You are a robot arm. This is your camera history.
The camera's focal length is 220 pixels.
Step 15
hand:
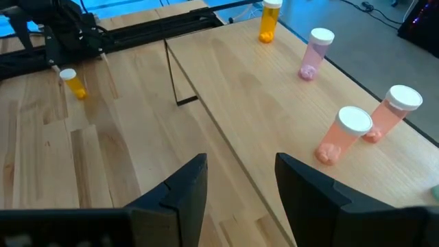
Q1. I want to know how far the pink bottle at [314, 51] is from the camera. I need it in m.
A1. 0.266

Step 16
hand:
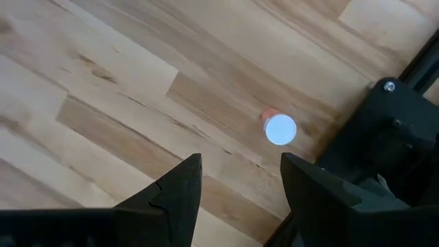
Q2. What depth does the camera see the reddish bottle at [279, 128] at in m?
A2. 0.192

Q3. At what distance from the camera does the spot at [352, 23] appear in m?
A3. 0.227

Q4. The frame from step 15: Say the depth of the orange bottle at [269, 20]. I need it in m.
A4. 0.323

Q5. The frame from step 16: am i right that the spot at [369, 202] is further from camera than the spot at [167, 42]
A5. No.

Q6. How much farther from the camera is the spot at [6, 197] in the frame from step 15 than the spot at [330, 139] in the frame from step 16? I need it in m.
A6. 0.080

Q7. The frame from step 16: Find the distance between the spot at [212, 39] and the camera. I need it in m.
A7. 0.239

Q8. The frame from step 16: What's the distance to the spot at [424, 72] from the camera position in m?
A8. 0.214

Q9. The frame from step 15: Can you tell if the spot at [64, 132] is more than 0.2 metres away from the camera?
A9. Yes.

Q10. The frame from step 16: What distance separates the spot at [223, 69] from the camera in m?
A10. 0.245

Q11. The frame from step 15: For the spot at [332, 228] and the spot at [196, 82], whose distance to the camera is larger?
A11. spot at [196, 82]

